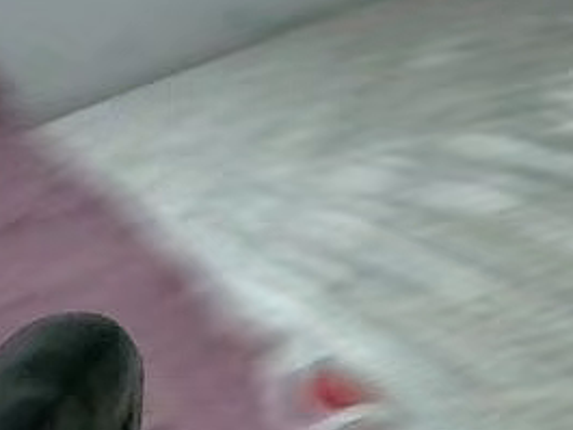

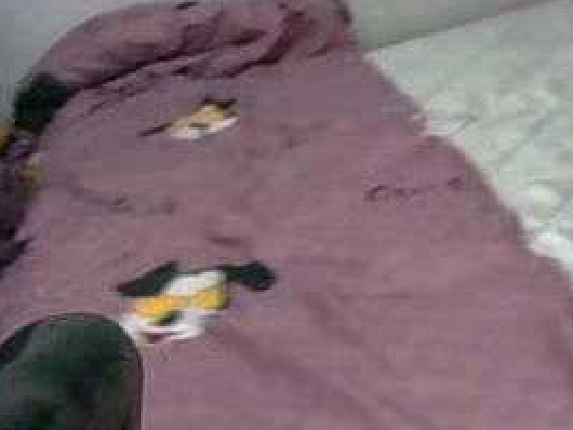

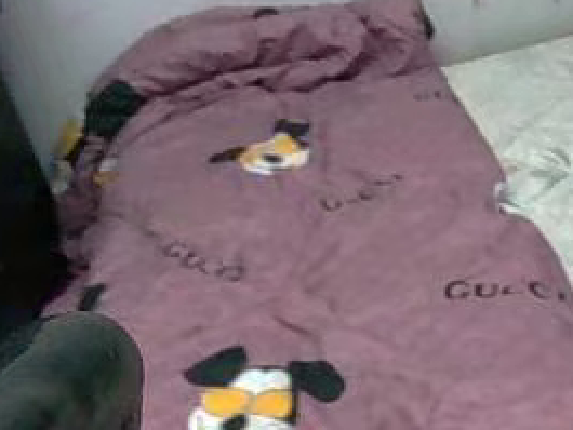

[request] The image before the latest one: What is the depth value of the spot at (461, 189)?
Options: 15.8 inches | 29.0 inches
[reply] 29.0 inches
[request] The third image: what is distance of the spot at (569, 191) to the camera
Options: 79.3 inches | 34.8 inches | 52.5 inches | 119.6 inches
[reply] 34.8 inches
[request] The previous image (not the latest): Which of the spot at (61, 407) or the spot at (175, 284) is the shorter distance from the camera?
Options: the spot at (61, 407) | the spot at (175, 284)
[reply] the spot at (61, 407)
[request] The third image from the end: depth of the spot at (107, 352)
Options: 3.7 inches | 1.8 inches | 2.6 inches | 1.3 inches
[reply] 3.7 inches
